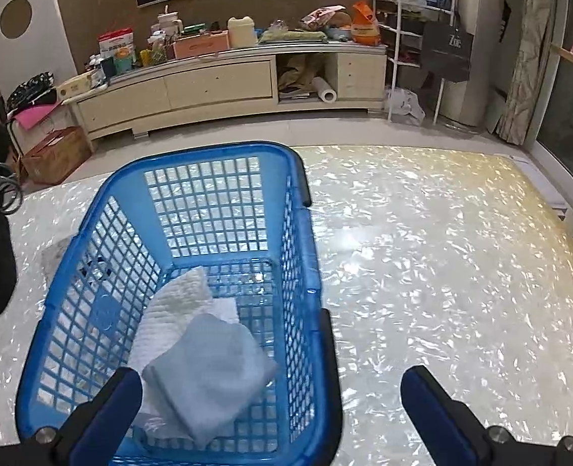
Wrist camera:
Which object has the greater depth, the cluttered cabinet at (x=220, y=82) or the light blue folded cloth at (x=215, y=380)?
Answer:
the cluttered cabinet
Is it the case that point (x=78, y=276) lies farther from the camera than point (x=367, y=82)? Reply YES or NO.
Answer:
NO
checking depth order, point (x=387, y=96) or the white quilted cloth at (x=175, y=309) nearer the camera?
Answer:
the white quilted cloth at (x=175, y=309)
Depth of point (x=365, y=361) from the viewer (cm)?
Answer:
25.8 cm
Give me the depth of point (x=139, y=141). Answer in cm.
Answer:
157.3 cm
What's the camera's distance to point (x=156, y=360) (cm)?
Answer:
19.0 cm
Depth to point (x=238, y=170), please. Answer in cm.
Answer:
28.4 cm
